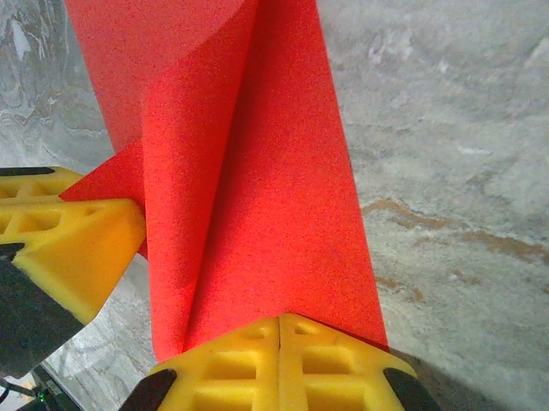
<question>I'm wondering how far pixel 356,148 is from pixel 89,382.
(a) 0.158 metres
(b) 0.324 metres
(c) 0.077 metres</question>
<answer>b</answer>
<question>Say whether pixel 401,331 is located less than 0.03 metres from the camera that shot this.
(a) No
(b) Yes</question>
<answer>a</answer>
<question>Does pixel 438,293 lie beyond 0.03 metres of the camera?
(a) Yes
(b) No</question>
<answer>a</answer>
